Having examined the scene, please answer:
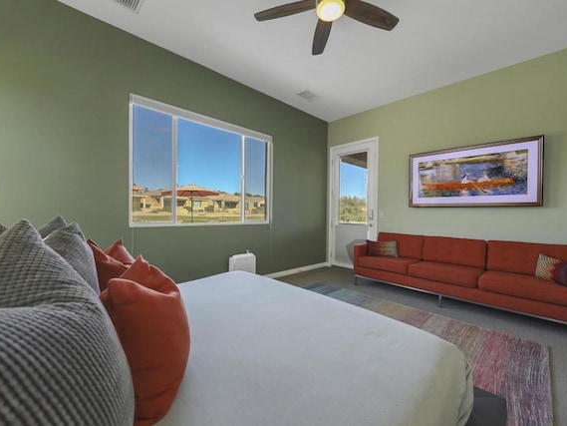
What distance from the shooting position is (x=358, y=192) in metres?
4.96

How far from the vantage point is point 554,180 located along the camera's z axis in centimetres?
306

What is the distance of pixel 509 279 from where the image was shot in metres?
2.70

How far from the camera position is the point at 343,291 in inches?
141

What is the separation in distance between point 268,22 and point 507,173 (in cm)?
348

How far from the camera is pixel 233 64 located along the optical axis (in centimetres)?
330

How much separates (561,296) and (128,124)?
4726 mm

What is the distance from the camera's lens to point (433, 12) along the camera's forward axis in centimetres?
242

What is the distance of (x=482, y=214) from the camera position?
140 inches

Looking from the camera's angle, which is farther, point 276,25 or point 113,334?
point 276,25

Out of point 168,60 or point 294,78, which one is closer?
point 168,60

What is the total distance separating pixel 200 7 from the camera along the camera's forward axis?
2380 millimetres

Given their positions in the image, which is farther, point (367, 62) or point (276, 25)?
point (367, 62)

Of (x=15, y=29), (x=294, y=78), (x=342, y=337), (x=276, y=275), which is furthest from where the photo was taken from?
(x=276, y=275)

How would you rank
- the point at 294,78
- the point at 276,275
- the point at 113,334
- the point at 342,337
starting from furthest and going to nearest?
1. the point at 276,275
2. the point at 294,78
3. the point at 342,337
4. the point at 113,334

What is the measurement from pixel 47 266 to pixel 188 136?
124 inches

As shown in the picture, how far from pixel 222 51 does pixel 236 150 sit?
1329mm

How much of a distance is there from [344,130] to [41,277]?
17.1 ft

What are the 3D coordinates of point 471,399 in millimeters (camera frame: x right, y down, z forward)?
(792, 786, 1071)

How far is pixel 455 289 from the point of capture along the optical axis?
3033 millimetres

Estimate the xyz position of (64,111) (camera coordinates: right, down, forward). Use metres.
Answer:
(-2.17, -1.00, 2.37)

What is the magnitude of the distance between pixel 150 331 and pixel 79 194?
246cm

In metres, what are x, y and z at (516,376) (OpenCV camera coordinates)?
(1.63, 1.14, 1.79)
